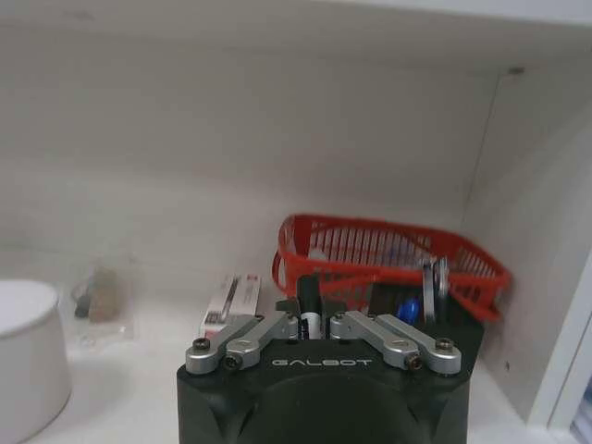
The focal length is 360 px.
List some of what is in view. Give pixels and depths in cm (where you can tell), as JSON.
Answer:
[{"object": "black cap", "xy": [307, 306]}, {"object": "blue-capped pen", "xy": [407, 310], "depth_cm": 27.2}]

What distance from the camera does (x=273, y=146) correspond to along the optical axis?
0.51 metres

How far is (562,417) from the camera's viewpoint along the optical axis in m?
0.33

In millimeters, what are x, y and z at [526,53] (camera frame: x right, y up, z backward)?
(217, 158, -330)

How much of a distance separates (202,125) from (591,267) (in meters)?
0.46

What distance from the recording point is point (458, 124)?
48.7 cm

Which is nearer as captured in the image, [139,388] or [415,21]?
[415,21]

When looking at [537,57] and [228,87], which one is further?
[228,87]

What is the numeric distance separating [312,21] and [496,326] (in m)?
0.37

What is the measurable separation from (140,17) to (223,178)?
0.23 meters

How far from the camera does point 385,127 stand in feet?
1.62

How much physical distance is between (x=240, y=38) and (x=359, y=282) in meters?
0.29

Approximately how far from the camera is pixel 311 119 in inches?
19.60

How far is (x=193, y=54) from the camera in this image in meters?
0.48

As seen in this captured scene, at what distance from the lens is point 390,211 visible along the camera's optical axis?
52.9cm

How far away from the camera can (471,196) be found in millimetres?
508

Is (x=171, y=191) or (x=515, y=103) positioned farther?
(x=171, y=191)

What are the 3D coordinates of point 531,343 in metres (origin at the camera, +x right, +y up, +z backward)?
(0.228, -0.113, -0.341)
